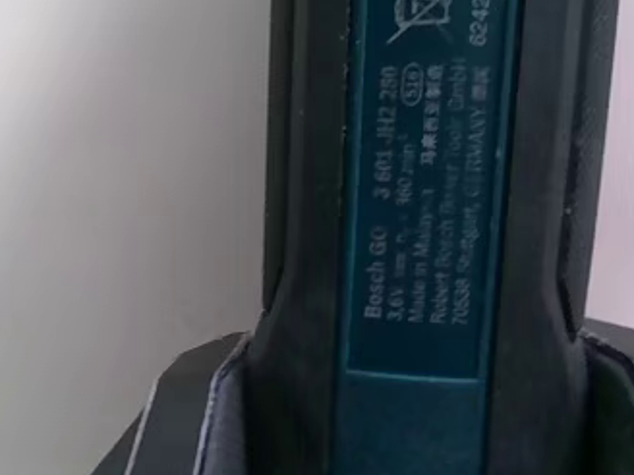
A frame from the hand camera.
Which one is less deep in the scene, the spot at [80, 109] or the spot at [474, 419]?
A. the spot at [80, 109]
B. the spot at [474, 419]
B. the spot at [474, 419]
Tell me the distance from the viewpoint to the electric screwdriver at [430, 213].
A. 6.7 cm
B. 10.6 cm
A. 6.7 cm
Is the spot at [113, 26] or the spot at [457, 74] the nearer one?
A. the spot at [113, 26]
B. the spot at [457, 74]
B. the spot at [457, 74]
